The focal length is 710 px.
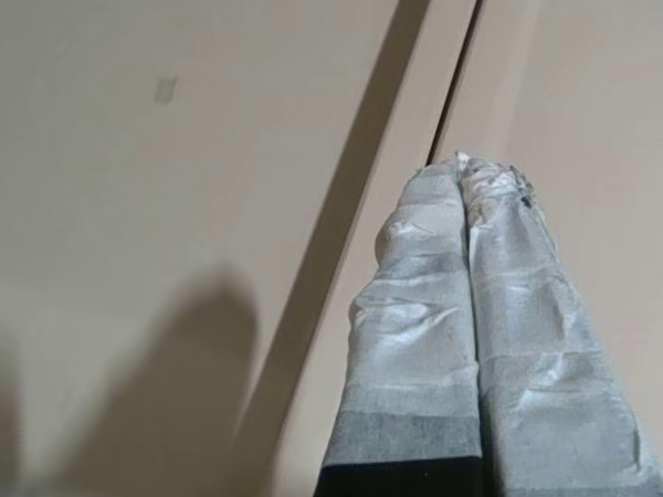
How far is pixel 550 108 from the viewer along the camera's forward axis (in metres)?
0.28

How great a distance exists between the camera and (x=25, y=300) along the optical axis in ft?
0.80

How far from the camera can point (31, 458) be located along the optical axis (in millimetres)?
228

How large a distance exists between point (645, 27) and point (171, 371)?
0.24 meters

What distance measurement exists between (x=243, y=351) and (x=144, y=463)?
0.05 m

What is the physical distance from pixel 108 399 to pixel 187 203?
71mm

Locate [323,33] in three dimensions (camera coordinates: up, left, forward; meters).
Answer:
(0.088, 0.003, 0.288)

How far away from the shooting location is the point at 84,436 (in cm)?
23.1

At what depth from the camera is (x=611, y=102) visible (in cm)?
28.6

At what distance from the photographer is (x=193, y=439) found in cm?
23.3

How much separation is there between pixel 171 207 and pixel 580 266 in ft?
0.51

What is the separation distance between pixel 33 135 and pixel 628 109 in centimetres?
23.4

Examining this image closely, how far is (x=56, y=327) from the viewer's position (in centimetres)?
24.3

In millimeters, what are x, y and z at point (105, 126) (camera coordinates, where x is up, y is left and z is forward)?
(45, 82, 267)

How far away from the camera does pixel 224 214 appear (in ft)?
0.85

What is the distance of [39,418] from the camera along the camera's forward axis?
0.23 metres

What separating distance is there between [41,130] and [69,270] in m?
0.06

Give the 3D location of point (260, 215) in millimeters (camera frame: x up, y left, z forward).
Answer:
(12, 25, 261)
